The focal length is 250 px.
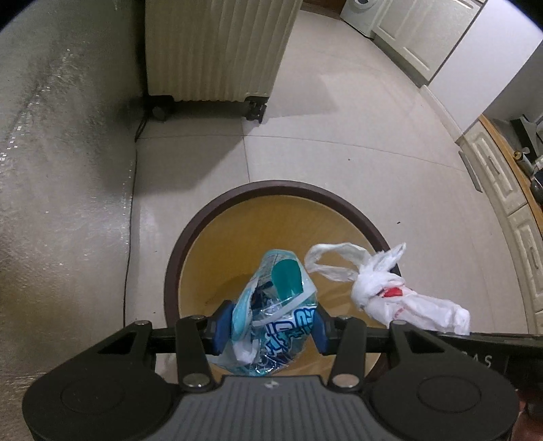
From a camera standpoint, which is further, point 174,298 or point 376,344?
point 174,298

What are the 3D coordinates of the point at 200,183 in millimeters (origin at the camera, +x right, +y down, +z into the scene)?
(-164, -149, 560)

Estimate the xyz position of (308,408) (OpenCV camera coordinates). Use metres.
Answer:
(0.009, 0.038, 0.051)

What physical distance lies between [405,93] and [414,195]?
0.886 meters

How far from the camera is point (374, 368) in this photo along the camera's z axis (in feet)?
0.704

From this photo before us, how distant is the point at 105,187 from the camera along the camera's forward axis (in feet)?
1.075

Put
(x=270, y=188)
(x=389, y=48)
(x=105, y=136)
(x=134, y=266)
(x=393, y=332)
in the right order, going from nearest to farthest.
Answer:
(x=393, y=332), (x=270, y=188), (x=105, y=136), (x=134, y=266), (x=389, y=48)

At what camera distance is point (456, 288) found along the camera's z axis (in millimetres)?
628

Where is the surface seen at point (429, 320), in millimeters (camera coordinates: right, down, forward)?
(121, 55, 160)

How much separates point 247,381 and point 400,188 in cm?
81.9

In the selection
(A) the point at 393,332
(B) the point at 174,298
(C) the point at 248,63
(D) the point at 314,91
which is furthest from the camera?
(D) the point at 314,91

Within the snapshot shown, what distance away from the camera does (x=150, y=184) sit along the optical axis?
0.529 meters

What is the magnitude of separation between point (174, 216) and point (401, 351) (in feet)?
1.697

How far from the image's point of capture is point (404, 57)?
48.80 inches

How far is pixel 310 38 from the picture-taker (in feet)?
3.816

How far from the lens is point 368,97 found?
0.944m

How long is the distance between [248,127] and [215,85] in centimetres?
16.0

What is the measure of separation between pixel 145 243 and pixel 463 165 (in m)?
1.381

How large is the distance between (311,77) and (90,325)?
111.7 centimetres

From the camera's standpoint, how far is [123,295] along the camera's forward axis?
1.272 feet

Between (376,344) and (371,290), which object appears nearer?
(376,344)

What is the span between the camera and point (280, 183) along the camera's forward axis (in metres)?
0.275
